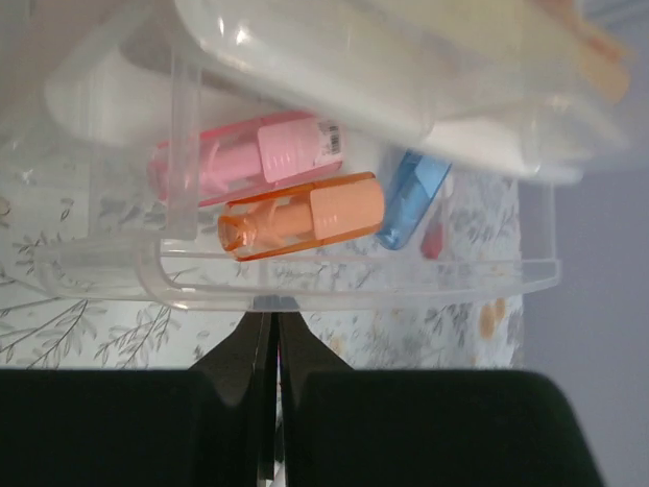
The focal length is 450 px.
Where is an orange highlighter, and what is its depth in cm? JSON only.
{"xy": [311, 215], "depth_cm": 13.3}
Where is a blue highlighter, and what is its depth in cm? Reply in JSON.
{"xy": [422, 171], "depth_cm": 21.9}
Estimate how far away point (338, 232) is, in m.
0.138
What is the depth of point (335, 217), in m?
0.137
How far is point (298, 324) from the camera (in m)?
0.112
